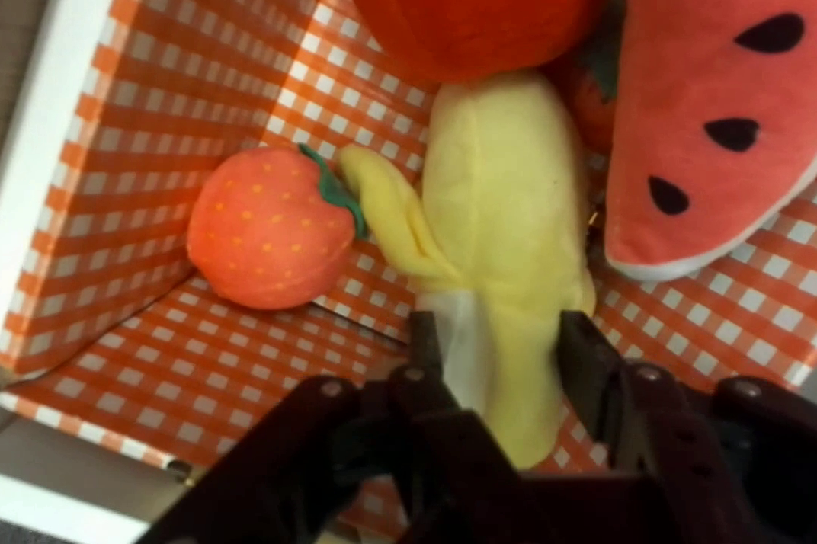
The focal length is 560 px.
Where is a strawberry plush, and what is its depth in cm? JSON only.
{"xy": [271, 228], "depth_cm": 17.0}
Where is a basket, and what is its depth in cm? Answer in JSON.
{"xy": [122, 213], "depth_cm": 13.8}
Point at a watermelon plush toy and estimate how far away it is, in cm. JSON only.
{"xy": [725, 153], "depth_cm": 13.2}
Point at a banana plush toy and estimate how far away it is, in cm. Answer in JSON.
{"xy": [511, 206], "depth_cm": 16.6}
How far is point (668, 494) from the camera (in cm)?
8.2
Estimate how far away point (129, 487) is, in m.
0.15
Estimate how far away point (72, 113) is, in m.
0.11
